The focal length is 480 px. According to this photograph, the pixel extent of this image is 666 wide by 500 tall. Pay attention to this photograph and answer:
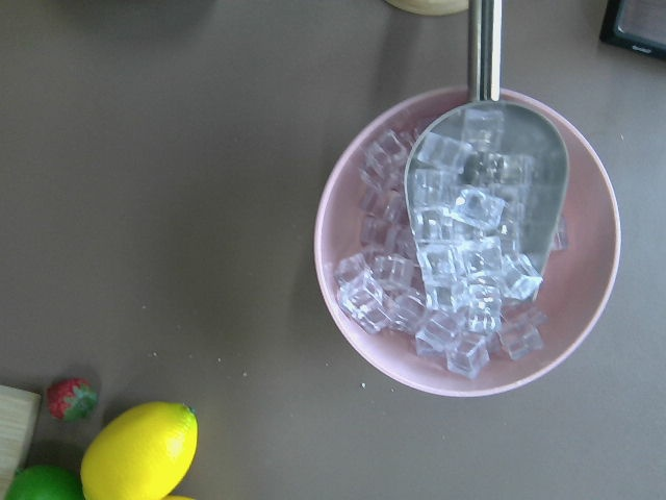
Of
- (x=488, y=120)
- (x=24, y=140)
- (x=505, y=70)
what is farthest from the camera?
(x=505, y=70)

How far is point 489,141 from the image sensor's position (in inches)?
12.19

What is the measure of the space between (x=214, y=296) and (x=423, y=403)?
19.6cm

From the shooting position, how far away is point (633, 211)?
417mm

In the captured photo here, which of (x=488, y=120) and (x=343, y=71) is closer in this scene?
(x=488, y=120)

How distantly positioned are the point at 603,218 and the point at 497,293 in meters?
0.09

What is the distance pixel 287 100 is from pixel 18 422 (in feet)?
1.06

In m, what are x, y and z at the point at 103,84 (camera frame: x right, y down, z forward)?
(-0.180, -0.127, 0.374)

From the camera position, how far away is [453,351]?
0.33 metres

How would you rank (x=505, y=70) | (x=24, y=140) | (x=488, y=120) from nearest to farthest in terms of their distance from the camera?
(x=488, y=120) < (x=24, y=140) < (x=505, y=70)

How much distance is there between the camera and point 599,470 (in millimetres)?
425

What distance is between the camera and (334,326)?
399 mm

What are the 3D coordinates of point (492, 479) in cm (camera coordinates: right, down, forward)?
(13.7, 20.0, 41.7)

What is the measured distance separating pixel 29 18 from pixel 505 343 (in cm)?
43.0

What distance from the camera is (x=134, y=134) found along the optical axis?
37.8 centimetres

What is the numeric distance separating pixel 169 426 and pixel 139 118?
0.23 metres

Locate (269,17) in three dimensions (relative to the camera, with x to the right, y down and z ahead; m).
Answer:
(-0.052, -0.184, 0.383)

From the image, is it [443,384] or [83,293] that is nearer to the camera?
[443,384]

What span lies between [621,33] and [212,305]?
40.3 cm

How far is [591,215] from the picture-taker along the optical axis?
1.082ft

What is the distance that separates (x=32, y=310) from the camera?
0.38 metres

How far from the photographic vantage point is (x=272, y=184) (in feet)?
1.28
